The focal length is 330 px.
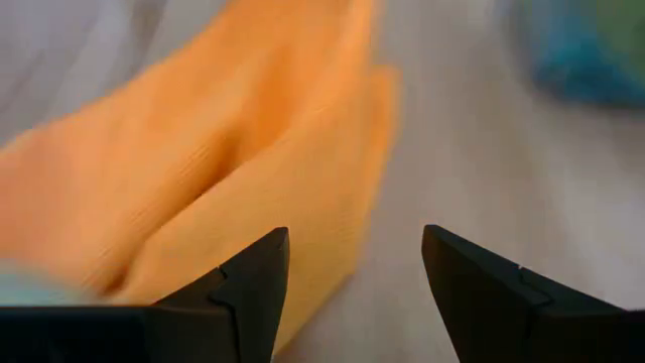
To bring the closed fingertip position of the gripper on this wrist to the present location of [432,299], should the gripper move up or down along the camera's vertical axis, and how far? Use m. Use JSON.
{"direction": "down", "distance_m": 0.032}

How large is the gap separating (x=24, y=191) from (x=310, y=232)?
140mm

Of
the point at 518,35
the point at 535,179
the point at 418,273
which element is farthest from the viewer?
the point at 518,35

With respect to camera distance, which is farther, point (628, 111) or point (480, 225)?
point (628, 111)

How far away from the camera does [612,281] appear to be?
14.7 centimetres

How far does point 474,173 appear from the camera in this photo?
17.7 centimetres

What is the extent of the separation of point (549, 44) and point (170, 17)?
26.4 centimetres

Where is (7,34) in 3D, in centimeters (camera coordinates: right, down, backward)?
(-23.0, -10.8, -23.5)

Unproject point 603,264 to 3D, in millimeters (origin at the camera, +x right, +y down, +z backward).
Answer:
(130, 38, -151)

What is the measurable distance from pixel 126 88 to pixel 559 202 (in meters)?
0.251

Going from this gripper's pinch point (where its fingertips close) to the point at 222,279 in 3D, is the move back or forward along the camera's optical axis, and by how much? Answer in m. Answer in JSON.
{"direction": "back", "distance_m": 0.041}

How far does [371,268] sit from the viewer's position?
0.149 meters

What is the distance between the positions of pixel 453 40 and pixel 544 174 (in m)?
0.120

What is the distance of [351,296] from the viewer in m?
0.142

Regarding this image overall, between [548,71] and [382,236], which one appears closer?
[382,236]

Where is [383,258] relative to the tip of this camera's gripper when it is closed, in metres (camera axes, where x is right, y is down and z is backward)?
(0.017, 0.016, -0.042)

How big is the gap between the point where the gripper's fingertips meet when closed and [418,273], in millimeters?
55

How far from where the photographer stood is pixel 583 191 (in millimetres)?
172

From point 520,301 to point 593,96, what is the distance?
202mm

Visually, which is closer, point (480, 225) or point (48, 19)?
point (480, 225)

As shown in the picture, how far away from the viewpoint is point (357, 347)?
0.132 metres

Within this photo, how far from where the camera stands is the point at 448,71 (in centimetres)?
22.0

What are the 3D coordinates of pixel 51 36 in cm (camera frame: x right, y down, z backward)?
(-19.9, -10.7, -23.5)

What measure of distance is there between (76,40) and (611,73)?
348 mm

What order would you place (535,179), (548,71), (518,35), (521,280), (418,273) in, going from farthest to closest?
(518,35) > (548,71) > (535,179) > (418,273) > (521,280)

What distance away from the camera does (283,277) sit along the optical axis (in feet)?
0.303

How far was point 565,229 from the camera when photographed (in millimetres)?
160
